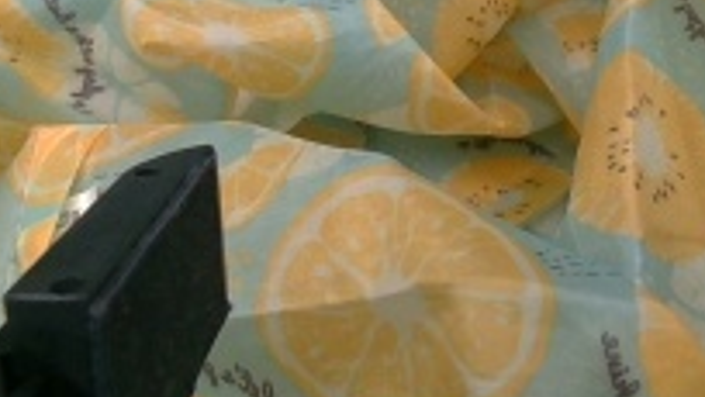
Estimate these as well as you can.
(1) Is the spot at pixel <60, 184> nearer the camera than the spot at pixel <285, 357> is?
Solution: no
(2) Is the spot at pixel <596, 12> nearer to the camera than the spot at pixel <174, 215>, or the other way round? Answer in a sentence.
Solution: That's the spot at pixel <174, 215>.
(3) Tell me how far it is between the spot at pixel <596, 12> and the spot at pixel <285, 357>. Answer in millimeters. Roughly is fine. Tell me briefly.
Solution: 134 mm
(4) How much distance separates the camera from the spot at pixel <278, 195> (millimeters)? Roughly is fine. Tell me briefly.
Solution: Approximately 147 mm.
(5) How far does the spot at pixel <226, 346> lie from the point of view of this shot (millimeters)? Roughly is fine. Answer in a sentence.
Solution: It's roughly 141 mm from the lens.
(6) What's the camera's distance to the spot at pixel <520, 260> (millimeters)? Roughly is fine. Tell me briefly.
Solution: Close to 127 mm.
